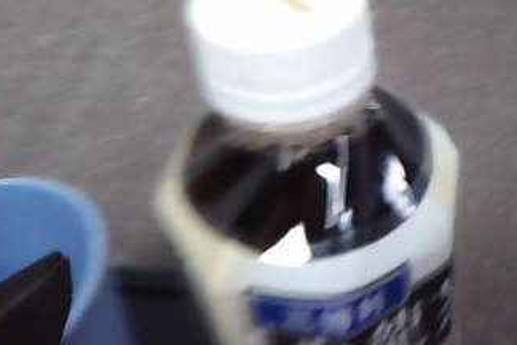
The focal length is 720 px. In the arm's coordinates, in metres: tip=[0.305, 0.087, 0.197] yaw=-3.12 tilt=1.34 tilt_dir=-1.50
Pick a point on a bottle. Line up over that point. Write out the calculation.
Bottle: at (305, 202)
Where the gripper would land: (311, 289)
Error right in the picture ~ 0.001 m
Error up in the picture ~ 0.008 m
Picture right, in the arm's axes = (cos(yaw), sin(yaw)) = (cos(-3.12), sin(-3.12)) = (-1.000, -0.022)
Picture up, in the arm's axes = (-sin(yaw), cos(yaw)) = (0.022, -1.000)
Move = error right * picture right + error up * picture up = 0.001 * (-1.000, -0.022) + 0.008 * (0.022, -1.000) = (-0.001, -0.008) m
Target = tip + move = (0.305, 0.087) + (-0.001, -0.008) = (0.304, 0.079) m
Distance to move = sqrt((-0.001)**2 + (-0.008)**2) = 0.008 m
Lined up before the move (within 0.02 m)? 0.008 < 0.02, so yes
